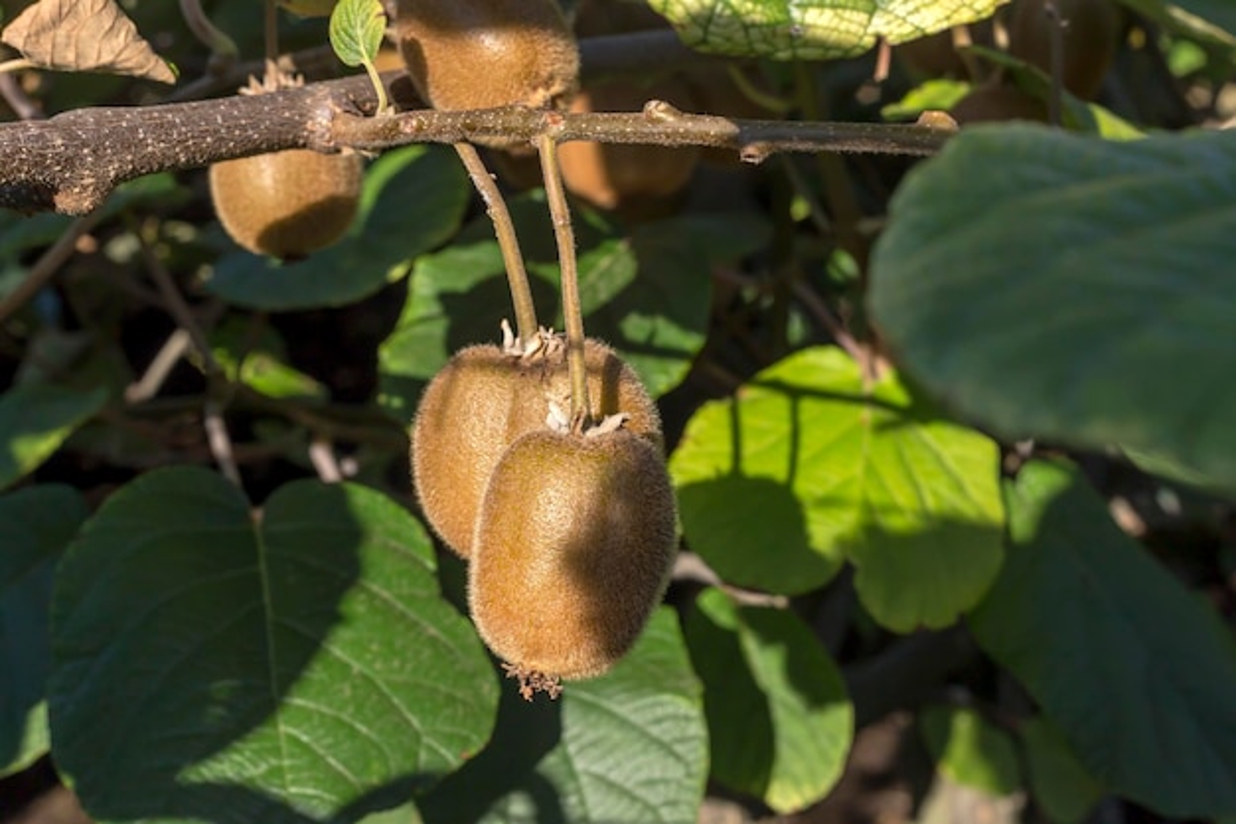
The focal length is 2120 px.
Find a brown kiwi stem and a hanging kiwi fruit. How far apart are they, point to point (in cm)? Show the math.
Brown kiwi stem: at (567, 281), depth ≈ 49.4 cm
Hanging kiwi fruit: at (571, 552), depth ≈ 49.3 cm
Difference across the image ≈ 6.3 cm
Depth difference = 49.4 - 49.3 = 0.1 cm
Distance = sqrt(difference across the image^2 + depth difference^2) = sqrt(6.3^2 + 0.1^2) = 6.3 cm
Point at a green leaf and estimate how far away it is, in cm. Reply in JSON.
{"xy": [844, 491], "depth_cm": 70.3}
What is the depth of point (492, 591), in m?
0.500
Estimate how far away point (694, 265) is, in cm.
72.9
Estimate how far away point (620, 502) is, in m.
0.496
